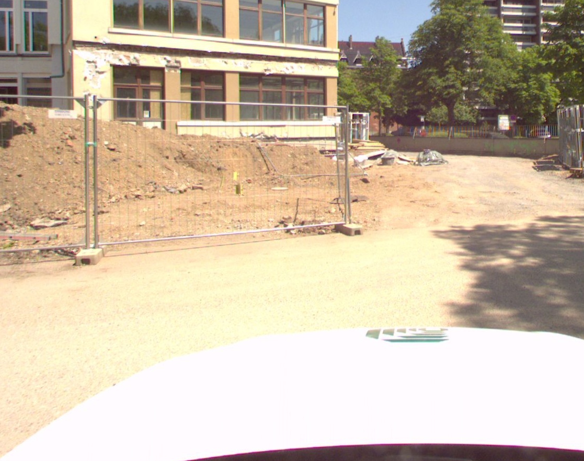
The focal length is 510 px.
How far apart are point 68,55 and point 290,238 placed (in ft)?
65.6

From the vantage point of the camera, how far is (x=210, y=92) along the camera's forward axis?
30137 millimetres

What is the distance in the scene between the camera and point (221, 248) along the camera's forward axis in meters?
7.40

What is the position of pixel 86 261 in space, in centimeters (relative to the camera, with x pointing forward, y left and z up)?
(691, 236, -30)

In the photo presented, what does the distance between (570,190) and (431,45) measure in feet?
92.7

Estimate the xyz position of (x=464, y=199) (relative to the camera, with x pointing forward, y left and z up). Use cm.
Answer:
(1200, -424, 68)

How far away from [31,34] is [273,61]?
12.9 m

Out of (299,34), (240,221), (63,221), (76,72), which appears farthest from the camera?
(299,34)

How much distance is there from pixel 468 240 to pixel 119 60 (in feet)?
71.1

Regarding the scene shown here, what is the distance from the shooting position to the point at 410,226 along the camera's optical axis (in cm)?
846

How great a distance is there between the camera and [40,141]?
40.7 ft

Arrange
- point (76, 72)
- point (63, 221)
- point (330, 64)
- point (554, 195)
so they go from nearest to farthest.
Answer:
1. point (63, 221)
2. point (554, 195)
3. point (76, 72)
4. point (330, 64)

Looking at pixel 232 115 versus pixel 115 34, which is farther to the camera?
pixel 232 115

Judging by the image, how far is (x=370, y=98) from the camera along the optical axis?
4866cm

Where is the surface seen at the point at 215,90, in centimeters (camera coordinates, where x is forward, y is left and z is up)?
(2658, 381, 709)

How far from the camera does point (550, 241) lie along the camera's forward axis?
6.73 m

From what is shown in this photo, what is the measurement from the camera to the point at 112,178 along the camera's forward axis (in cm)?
1255

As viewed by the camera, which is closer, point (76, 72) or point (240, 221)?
point (240, 221)

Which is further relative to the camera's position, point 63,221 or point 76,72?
point 76,72

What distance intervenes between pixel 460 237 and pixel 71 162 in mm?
8808

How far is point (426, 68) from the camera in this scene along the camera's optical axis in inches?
1436

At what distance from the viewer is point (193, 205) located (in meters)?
10.9

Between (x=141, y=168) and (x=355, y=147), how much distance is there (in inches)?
767
